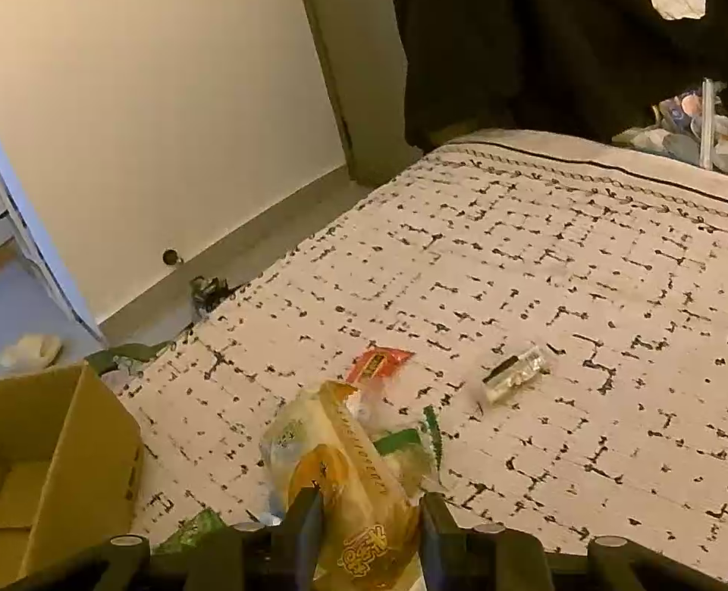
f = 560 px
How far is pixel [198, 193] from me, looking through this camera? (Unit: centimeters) About 142.6 cm.
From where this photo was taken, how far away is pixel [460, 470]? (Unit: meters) About 0.315 m.
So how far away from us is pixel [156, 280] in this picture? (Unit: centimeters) About 140.4 cm.
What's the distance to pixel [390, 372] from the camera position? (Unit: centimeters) About 39.3 cm.
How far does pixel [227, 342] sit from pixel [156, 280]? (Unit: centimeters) About 103.1 cm.
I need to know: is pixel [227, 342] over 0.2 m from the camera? Yes.
